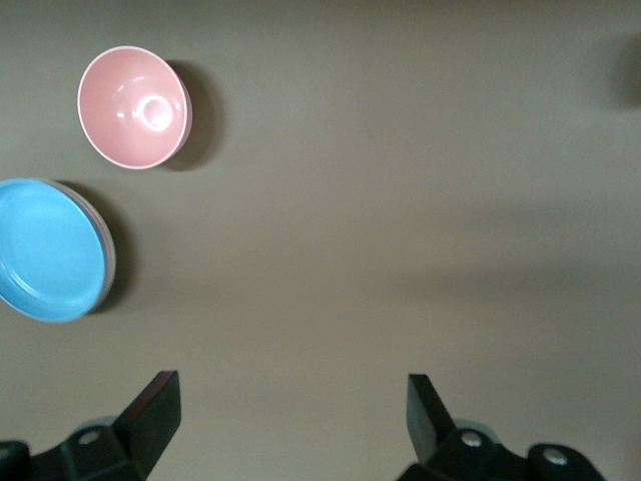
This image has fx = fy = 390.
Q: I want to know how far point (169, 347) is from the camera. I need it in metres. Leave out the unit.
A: 0.568
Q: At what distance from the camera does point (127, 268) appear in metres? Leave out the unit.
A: 0.549
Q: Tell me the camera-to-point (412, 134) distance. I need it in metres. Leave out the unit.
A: 0.464
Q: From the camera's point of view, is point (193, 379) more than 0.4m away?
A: Yes
